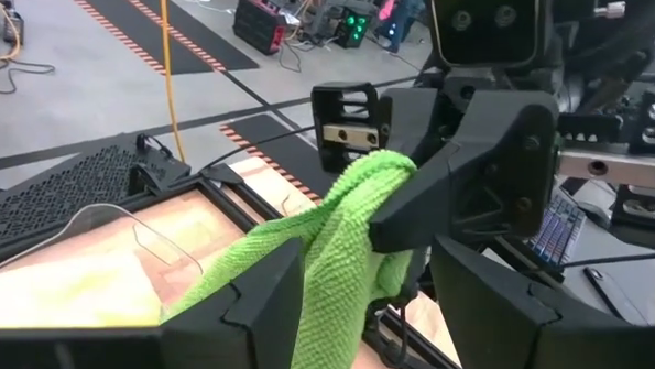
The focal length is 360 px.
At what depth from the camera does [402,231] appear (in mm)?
114

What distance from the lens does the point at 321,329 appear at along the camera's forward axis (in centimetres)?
10.8

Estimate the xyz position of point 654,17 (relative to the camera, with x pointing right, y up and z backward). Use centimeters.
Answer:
(15.7, 8.0, -16.7)

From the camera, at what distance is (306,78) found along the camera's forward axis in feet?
12.06

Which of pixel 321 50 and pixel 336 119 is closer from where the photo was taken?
pixel 336 119

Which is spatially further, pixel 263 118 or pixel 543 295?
pixel 263 118

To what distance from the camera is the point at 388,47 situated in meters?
5.16

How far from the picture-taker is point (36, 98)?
77.41 inches

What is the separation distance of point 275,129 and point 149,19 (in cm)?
175.4

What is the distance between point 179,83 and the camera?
265.8cm

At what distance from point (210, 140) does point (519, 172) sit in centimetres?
229.8

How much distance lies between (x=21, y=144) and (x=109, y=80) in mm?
803

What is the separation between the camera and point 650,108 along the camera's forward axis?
0.411ft

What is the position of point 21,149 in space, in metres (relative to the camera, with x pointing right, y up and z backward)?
(-1.408, 0.162, -1.668)

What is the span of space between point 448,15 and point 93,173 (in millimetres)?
1068

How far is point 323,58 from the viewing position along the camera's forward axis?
436.6 cm

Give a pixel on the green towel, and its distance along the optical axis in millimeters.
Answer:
[370,171], 126 millimeters

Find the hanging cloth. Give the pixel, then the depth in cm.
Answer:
(335, 266), 10.9 cm

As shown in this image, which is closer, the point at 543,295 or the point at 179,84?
the point at 543,295
